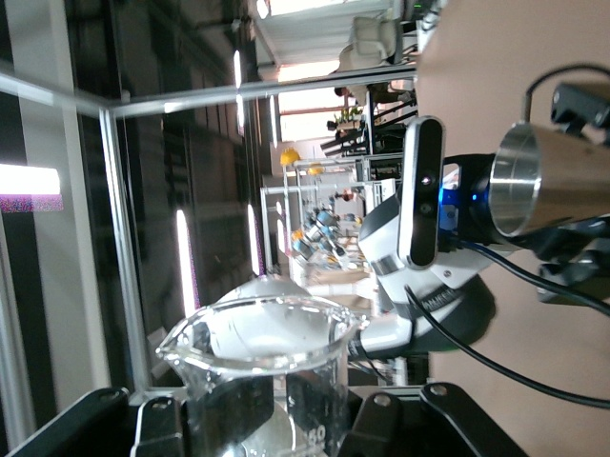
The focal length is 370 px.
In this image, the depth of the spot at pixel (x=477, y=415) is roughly 9 cm.
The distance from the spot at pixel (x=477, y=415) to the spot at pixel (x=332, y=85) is 133 cm.
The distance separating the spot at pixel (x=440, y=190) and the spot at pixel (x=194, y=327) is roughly 18 cm.
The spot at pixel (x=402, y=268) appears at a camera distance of 31 cm.
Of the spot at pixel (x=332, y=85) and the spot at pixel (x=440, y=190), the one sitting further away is the spot at pixel (x=332, y=85).
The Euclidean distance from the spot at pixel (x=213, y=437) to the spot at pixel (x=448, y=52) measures 99 cm.
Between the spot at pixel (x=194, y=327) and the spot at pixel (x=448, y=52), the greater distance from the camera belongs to the spot at pixel (x=448, y=52).
